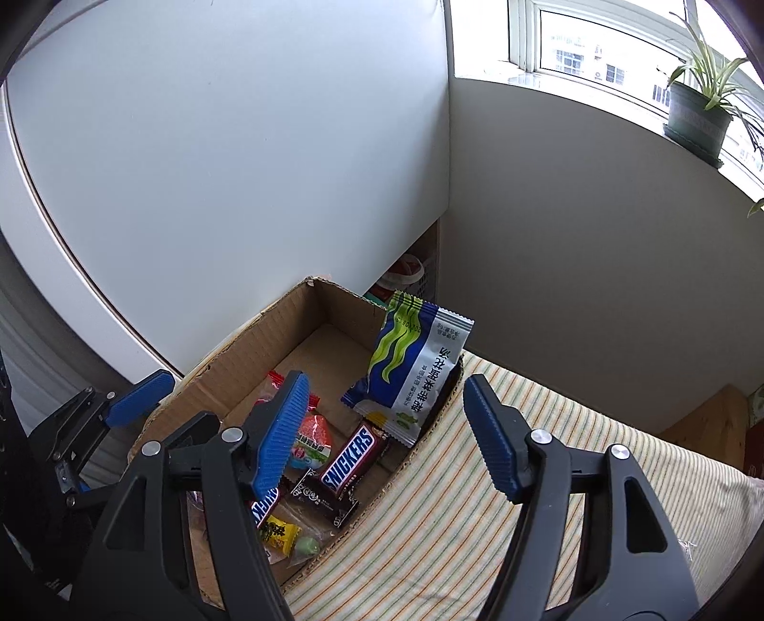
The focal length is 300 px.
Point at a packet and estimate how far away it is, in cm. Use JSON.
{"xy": [420, 341], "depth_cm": 20.6}
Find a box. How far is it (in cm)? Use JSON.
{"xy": [322, 330], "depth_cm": 29.7}
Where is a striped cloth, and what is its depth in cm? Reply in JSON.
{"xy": [425, 551], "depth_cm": 15.8}
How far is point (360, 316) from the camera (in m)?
0.258
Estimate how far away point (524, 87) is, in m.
0.369
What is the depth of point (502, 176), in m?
0.524
